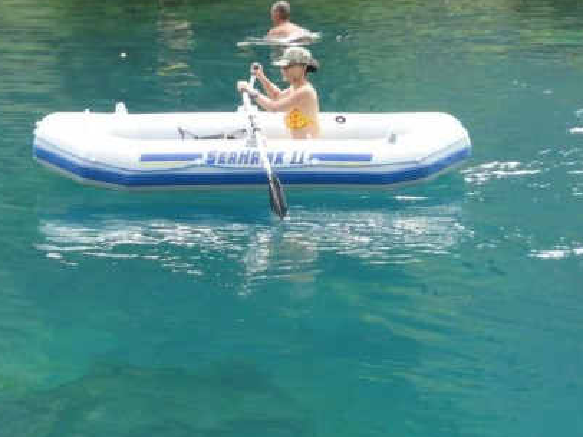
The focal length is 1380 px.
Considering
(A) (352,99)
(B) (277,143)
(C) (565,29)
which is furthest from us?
(C) (565,29)

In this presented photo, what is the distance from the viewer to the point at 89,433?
299 inches

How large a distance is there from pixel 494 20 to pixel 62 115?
8.18 m

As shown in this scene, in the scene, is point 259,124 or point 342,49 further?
point 342,49

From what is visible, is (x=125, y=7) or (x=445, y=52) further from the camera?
(x=125, y=7)

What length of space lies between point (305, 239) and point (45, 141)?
8.47ft

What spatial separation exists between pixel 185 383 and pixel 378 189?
3.84 m

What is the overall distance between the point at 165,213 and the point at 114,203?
522 millimetres

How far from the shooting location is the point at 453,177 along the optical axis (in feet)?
39.3

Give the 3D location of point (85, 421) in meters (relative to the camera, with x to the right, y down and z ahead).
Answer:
(-1.16, 1.14, 7.73)

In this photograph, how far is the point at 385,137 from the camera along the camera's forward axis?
12.1m

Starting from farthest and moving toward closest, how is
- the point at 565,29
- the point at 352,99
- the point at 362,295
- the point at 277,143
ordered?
1. the point at 565,29
2. the point at 352,99
3. the point at 277,143
4. the point at 362,295

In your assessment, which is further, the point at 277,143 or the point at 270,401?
the point at 277,143

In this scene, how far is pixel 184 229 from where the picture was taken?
10.9 m

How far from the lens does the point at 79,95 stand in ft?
48.4

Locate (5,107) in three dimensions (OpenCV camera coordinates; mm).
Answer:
(-2967, -1152, 14163)

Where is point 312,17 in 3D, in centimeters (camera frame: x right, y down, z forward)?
(29, -276, 1890)

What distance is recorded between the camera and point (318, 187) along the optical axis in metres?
11.6

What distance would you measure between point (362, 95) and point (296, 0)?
5943 millimetres

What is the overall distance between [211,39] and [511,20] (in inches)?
161

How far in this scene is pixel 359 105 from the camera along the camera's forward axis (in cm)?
1423

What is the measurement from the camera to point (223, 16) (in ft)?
62.8

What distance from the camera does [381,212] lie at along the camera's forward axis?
11.4 meters
